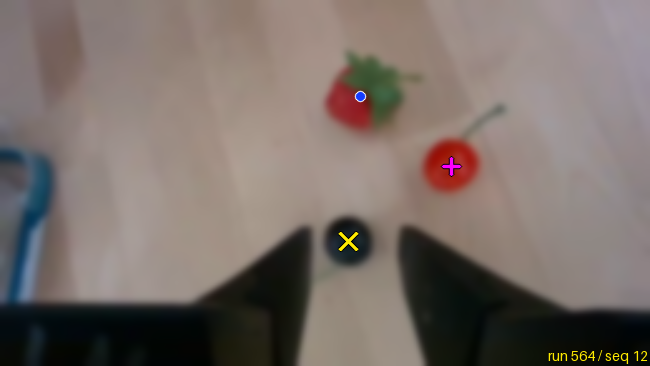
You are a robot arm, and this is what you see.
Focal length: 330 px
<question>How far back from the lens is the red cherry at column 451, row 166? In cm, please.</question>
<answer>14.5 centimetres.</answer>
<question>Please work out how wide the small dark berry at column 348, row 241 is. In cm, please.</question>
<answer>2.3 centimetres.</answer>
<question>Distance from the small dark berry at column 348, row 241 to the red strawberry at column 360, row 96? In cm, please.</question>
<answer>6.8 centimetres.</answer>
